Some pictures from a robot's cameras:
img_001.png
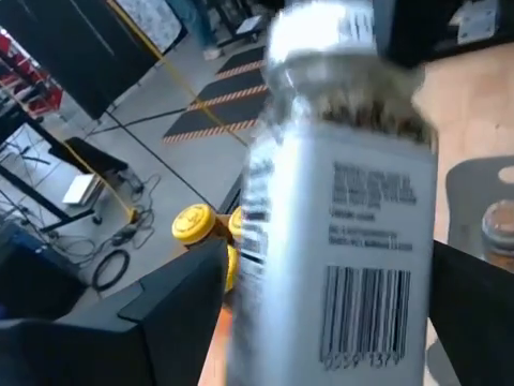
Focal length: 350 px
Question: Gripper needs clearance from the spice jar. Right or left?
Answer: Left

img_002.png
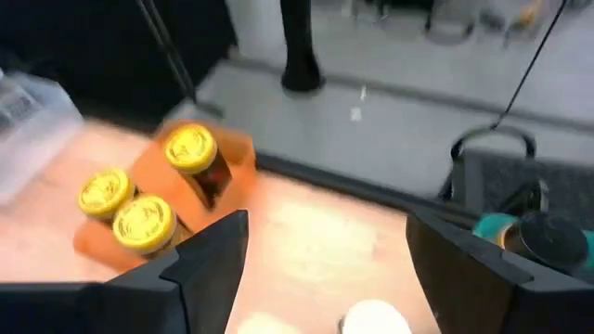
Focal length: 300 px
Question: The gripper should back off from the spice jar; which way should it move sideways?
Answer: Right

